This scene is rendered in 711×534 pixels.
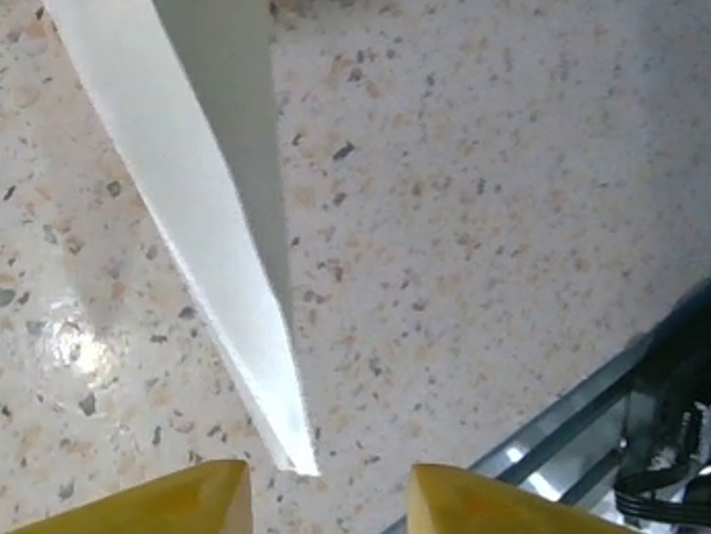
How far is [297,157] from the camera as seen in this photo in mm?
144

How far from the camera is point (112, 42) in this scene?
10.2 centimetres

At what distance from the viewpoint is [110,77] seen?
0.106 m

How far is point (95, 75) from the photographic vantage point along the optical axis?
0.107 m

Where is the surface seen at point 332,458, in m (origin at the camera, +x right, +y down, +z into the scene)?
(-0.005, 0.041, 0.177)

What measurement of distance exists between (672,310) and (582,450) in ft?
0.224

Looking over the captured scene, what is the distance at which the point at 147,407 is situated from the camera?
0.444 ft

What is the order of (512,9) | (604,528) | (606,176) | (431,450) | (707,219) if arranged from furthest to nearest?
(707,219) > (606,176) > (431,450) > (512,9) > (604,528)

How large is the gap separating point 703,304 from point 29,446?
0.920 feet

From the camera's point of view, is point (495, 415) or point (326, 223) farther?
point (495, 415)

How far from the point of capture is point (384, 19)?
15.1cm

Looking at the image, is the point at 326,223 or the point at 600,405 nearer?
the point at 326,223

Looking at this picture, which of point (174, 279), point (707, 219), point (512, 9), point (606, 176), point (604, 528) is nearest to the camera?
point (604, 528)

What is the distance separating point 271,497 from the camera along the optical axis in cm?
16.5

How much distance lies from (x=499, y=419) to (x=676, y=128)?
0.376 ft

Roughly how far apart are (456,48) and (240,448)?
93 mm

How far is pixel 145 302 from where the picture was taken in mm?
129

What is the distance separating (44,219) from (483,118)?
0.348ft

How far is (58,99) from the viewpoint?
10.8 centimetres

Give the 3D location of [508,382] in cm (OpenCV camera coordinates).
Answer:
(4.2, 3.1, 22.6)

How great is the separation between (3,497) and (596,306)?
18.6 centimetres

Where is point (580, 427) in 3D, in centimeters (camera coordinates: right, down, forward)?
(7.3, 5.2, 27.1)

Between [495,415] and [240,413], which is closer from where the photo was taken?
[240,413]
